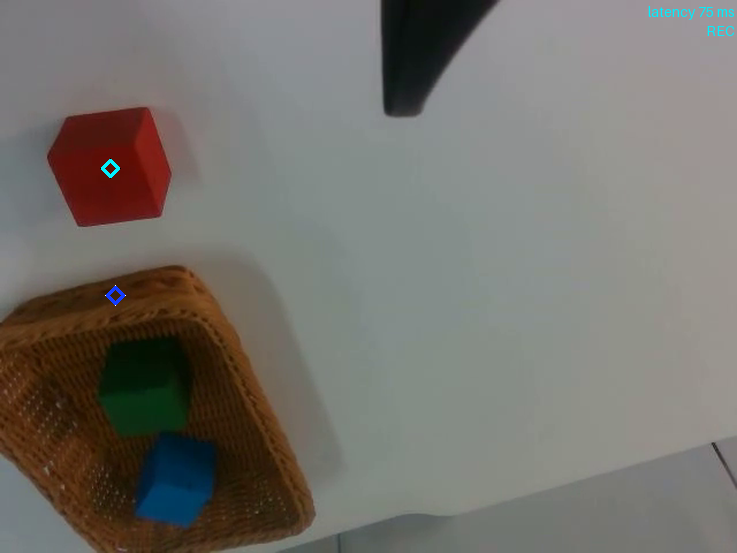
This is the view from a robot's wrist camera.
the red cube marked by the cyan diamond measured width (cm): 7
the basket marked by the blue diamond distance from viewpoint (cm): 48
